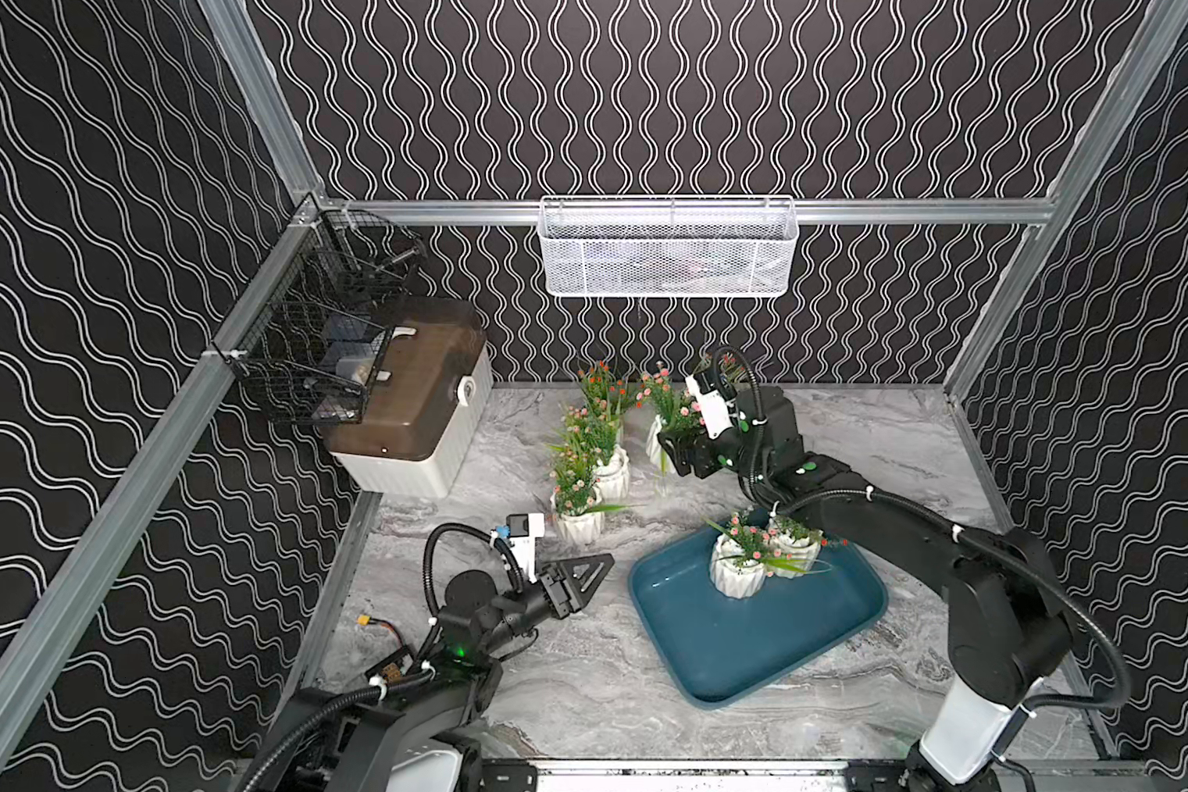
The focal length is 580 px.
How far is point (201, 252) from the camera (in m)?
0.715
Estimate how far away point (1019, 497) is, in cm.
105.8
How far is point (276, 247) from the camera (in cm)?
85.9
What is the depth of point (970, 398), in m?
1.233
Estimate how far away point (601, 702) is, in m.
0.834
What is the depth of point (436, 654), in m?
0.692
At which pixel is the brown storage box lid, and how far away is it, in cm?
(423, 370), 96.9 cm
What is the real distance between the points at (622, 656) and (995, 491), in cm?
78.3
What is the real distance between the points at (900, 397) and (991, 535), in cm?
75.7
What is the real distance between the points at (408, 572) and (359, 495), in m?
0.240
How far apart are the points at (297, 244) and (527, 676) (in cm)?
72.5
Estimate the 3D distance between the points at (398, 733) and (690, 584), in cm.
54.6
